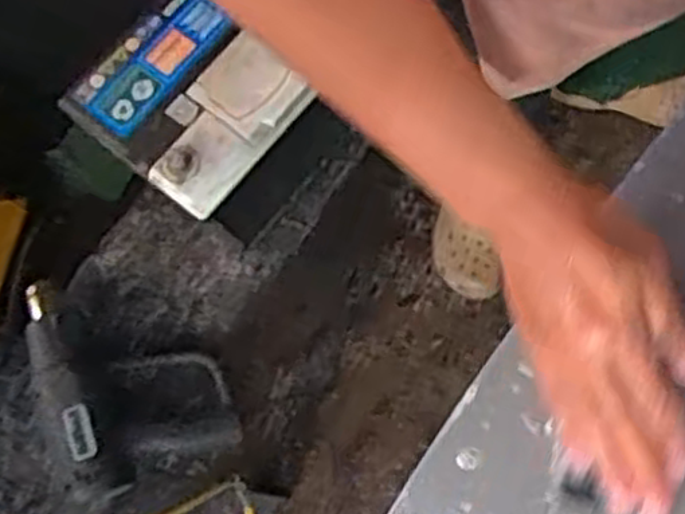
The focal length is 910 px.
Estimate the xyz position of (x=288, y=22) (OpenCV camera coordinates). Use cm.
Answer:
(-2.5, -11.2, 43.8)

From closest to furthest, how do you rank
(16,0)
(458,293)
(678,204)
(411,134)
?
(411,134), (678,204), (458,293), (16,0)

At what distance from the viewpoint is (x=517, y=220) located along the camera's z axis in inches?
18.71

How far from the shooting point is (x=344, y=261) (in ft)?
4.840

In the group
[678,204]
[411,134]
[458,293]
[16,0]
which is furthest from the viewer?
[16,0]

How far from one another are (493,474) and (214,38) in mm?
502

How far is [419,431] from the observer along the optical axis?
1420 mm

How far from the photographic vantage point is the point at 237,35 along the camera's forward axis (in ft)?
2.812

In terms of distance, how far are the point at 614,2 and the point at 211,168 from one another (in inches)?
16.23

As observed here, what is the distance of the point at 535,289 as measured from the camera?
0.487m

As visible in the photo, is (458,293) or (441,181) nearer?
(441,181)

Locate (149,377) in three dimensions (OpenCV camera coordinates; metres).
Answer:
(-0.195, 0.124, 1.009)

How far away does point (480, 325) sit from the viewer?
1456 mm

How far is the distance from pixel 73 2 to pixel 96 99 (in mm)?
888

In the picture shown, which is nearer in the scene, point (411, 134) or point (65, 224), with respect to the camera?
point (411, 134)

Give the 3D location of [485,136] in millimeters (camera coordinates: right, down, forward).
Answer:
(73, -62, 459)

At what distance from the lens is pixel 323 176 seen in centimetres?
105.0

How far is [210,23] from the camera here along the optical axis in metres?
0.863

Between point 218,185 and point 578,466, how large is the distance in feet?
1.522

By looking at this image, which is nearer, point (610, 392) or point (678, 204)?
point (610, 392)

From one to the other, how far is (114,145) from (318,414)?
667 millimetres

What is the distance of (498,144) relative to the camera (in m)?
0.460

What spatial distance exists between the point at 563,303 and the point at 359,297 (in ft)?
3.225
